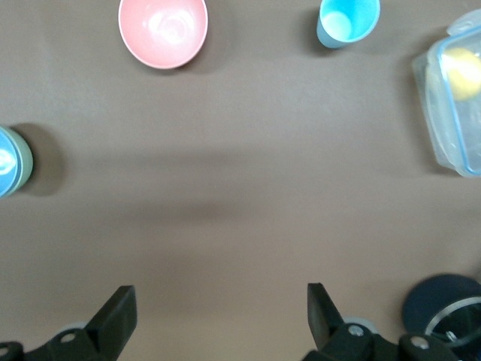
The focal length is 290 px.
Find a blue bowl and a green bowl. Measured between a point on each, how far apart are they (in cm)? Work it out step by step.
Blue bowl: pixel (5, 162), depth ≈ 49.1 cm
Green bowl: pixel (29, 163), depth ≈ 51.2 cm
Offset in the image plane ≈ 2.5 cm
Depth offset = 51.2 − 49.1 = 2.1 cm
Straight-line distance = √(offset in the image plane² + depth offset²) = √(2.5² + 2.1²) = 3.3 cm
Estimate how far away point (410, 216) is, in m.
0.512
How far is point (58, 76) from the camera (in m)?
0.504
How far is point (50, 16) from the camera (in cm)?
48.4
